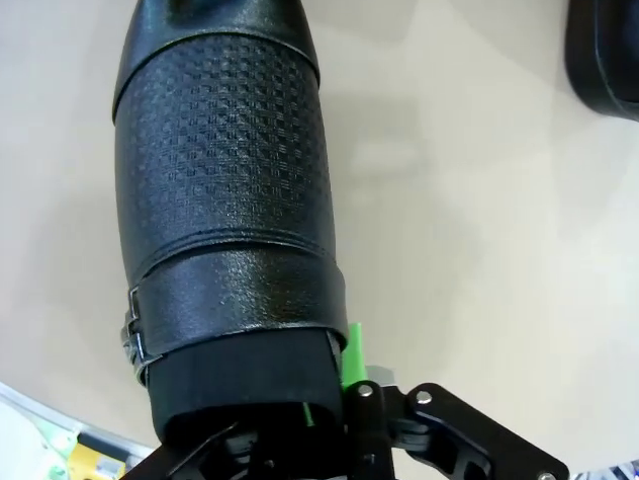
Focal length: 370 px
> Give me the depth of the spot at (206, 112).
Around 9.5 cm
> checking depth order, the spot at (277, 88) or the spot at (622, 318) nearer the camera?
The spot at (277, 88)
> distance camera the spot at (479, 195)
Around 17.4 cm
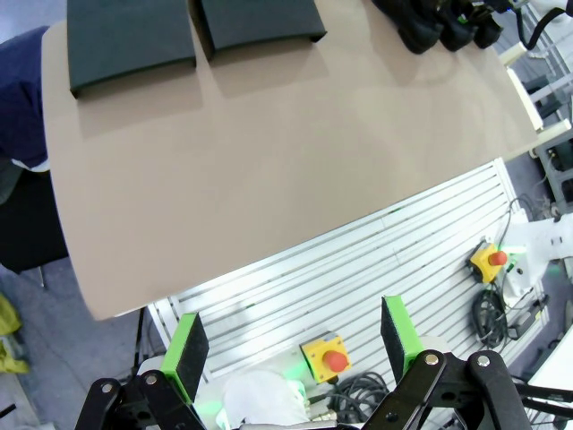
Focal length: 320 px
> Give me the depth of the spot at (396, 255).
Around 71.9 cm
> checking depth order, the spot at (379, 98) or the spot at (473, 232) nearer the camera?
The spot at (379, 98)
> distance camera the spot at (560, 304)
Around 190.7 cm
